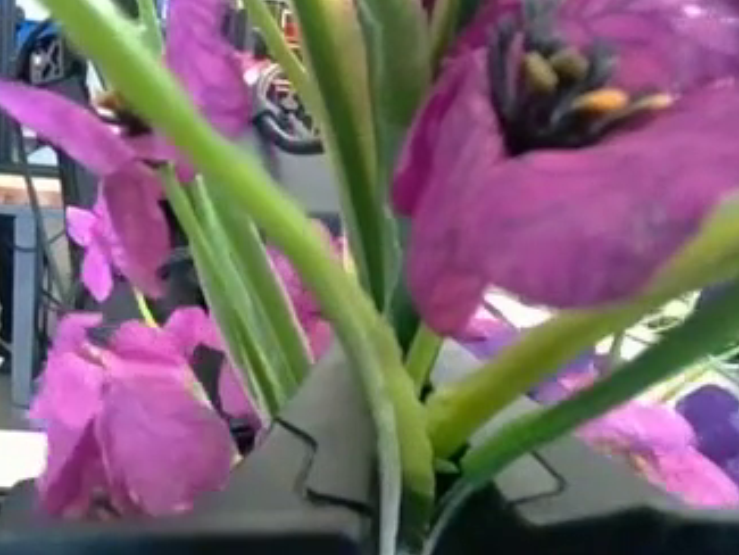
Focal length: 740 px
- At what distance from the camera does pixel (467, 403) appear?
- 7.9 cm.
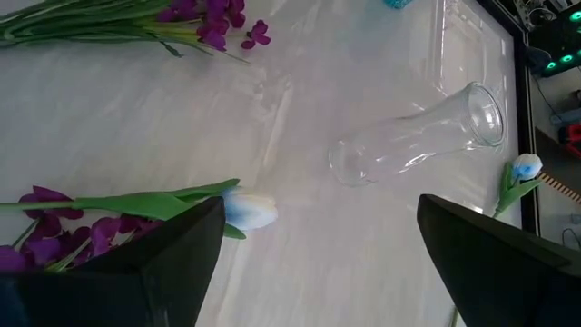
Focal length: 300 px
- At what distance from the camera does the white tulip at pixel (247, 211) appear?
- 22.2 cm.
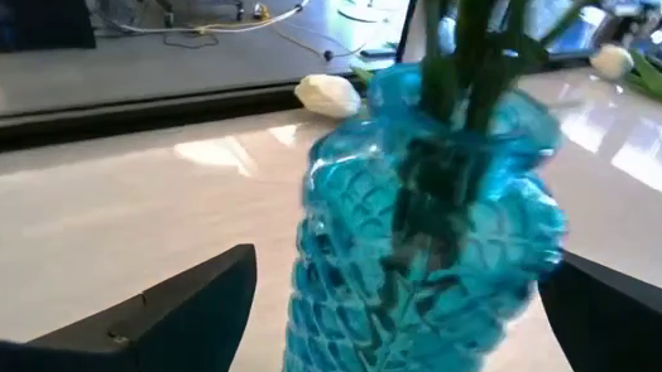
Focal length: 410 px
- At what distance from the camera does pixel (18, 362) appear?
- 4.2 cm.
